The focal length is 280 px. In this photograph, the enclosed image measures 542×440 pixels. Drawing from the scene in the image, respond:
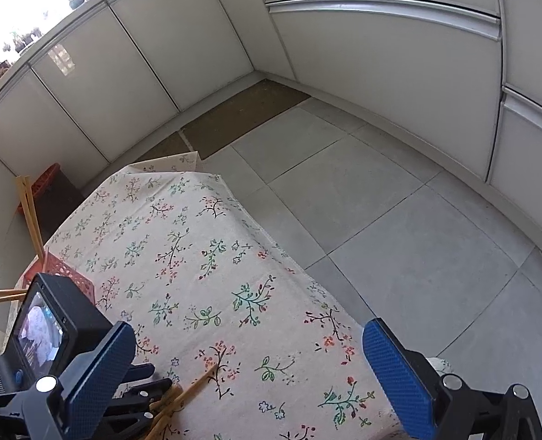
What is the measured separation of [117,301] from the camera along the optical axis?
33.0cm

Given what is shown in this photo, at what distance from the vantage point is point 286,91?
3.653ft

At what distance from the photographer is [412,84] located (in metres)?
0.483

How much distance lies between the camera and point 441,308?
0.422 metres

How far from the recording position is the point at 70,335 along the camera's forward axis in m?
0.112

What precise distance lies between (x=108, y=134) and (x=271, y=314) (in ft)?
3.893

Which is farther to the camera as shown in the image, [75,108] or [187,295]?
[75,108]

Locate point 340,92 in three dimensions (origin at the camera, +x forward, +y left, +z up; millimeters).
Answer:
(758, -207, 377)

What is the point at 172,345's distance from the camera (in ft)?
0.859

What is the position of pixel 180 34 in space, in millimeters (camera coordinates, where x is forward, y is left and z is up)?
(958, 356, 792)

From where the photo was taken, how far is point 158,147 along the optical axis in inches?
47.43

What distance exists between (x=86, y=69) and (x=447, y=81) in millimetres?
1201

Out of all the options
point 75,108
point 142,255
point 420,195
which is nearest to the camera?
point 142,255

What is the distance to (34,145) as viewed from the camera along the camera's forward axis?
2.913 feet

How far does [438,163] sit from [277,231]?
0.442 metres

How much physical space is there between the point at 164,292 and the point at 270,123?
2.673 feet

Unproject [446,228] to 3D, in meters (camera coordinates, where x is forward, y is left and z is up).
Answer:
(0.511, -0.369, -0.009)

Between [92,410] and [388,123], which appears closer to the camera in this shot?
[92,410]

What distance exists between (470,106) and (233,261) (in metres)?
0.472

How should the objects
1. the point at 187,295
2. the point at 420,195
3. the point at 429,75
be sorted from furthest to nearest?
1. the point at 420,195
2. the point at 429,75
3. the point at 187,295

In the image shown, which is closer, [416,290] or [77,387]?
[77,387]

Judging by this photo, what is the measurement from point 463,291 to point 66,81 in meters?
1.430

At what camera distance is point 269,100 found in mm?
1116
